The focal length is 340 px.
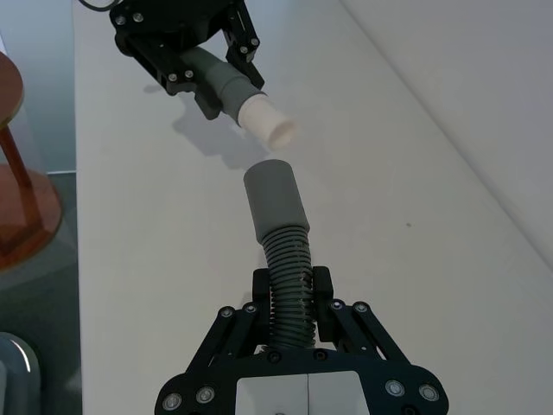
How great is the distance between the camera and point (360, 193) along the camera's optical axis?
36.9 cm

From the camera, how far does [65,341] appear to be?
911 mm

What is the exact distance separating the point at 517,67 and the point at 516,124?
0.064m

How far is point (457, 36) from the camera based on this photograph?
43.5cm

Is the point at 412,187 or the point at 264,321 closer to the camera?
the point at 264,321

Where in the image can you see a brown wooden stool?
(22, 165)

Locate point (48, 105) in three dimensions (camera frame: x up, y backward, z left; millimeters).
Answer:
(318, -1052, 718)

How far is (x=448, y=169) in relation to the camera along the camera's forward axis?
419mm

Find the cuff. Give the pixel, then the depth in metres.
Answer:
(272, 201), 0.163 metres

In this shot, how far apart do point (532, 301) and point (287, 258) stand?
12.98 inches

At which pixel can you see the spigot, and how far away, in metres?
(269, 124), 0.199 metres

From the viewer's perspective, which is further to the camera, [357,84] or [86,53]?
[357,84]

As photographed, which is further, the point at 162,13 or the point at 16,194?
the point at 16,194

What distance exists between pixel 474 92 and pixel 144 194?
418 mm

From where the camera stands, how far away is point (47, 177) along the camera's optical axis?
1.140m

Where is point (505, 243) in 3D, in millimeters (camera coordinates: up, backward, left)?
(-40, -379, -256)

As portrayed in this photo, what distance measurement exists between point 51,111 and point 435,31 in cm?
111.5

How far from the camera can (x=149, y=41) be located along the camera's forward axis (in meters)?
0.211

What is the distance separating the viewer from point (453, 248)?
0.358 meters

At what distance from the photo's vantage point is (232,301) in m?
0.271
